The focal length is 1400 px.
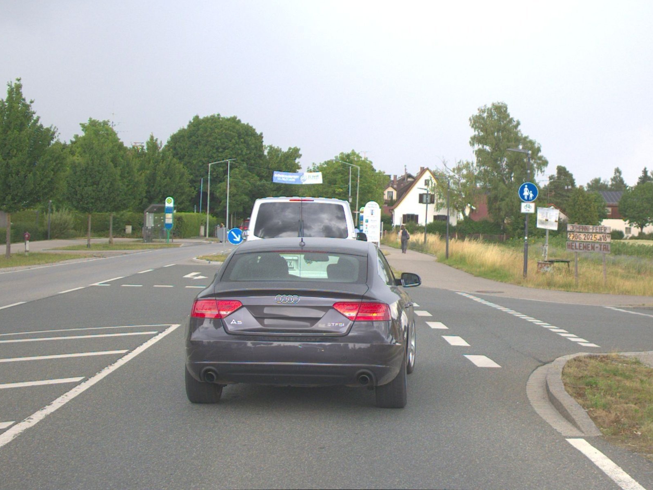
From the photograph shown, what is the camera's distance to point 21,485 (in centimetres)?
807

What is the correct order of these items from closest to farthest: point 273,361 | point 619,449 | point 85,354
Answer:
1. point 619,449
2. point 273,361
3. point 85,354

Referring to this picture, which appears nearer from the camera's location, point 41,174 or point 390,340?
point 390,340

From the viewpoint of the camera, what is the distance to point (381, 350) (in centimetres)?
1050

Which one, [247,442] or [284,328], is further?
[284,328]

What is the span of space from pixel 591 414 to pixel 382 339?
1.76m

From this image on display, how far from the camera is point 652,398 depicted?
12176 millimetres

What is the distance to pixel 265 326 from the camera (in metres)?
10.5

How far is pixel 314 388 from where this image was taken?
1044cm

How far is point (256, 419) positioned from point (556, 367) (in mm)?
5679

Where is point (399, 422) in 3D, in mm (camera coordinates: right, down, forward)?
(566, 1365, 10860)

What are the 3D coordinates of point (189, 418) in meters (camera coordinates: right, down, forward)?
(-1.07, 1.35, 10.99)

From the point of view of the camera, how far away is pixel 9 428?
10248 millimetres

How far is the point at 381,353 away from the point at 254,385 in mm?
978

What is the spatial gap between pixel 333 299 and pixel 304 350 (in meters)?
0.43

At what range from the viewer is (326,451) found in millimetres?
9388

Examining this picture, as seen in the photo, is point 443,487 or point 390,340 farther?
point 390,340

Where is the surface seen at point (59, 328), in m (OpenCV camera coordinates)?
(-3.75, 1.16, 19.66)

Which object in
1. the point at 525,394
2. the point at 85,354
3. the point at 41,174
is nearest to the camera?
the point at 525,394

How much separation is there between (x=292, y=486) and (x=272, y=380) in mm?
2376

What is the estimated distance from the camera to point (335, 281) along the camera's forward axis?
10.7 metres

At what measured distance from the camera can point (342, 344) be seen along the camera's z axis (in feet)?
34.4

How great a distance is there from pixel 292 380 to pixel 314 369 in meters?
0.19
